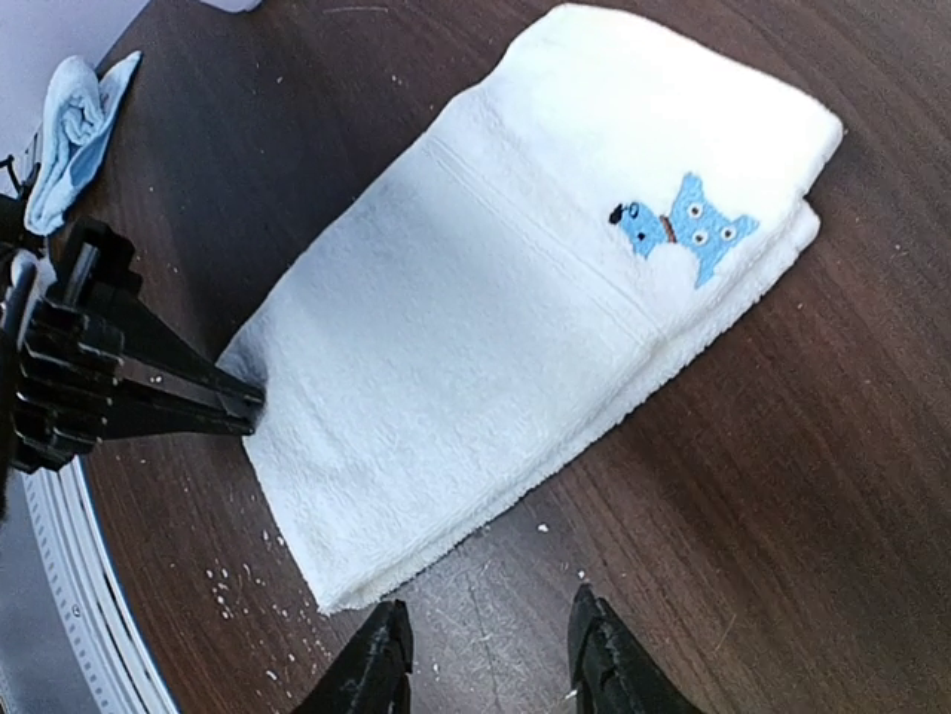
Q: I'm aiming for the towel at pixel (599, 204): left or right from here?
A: right
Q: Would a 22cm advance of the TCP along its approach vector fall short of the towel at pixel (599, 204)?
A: Nope.
